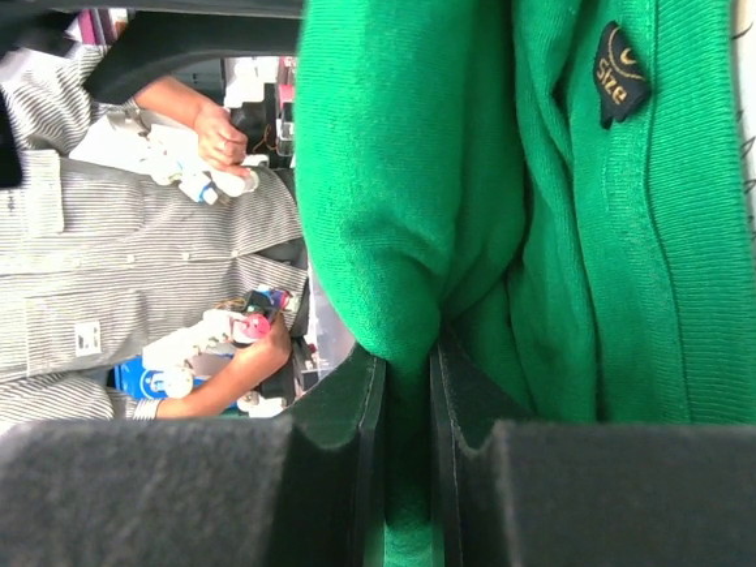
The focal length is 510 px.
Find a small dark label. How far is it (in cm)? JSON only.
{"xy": [621, 82], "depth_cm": 9.1}
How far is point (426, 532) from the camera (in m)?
0.115
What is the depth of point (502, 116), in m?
0.118
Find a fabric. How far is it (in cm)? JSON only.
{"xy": [114, 262], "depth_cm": 96.4}
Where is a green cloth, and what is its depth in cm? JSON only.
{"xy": [471, 201], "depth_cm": 11.8}
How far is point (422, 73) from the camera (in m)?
0.095
